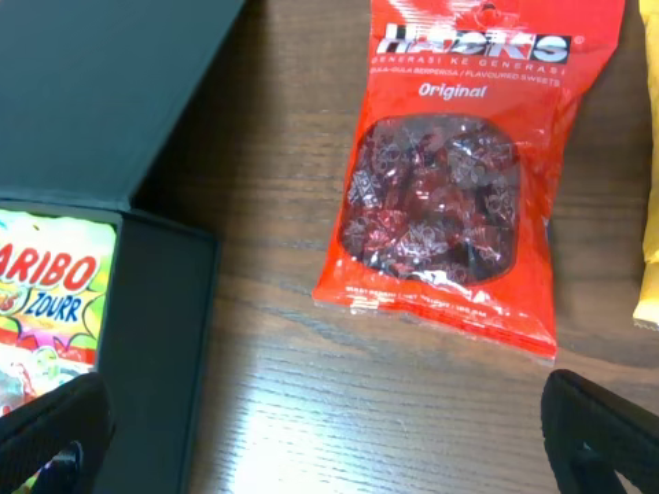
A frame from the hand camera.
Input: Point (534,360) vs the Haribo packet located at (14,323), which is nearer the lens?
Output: Point (534,360).
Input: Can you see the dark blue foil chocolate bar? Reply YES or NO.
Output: NO.
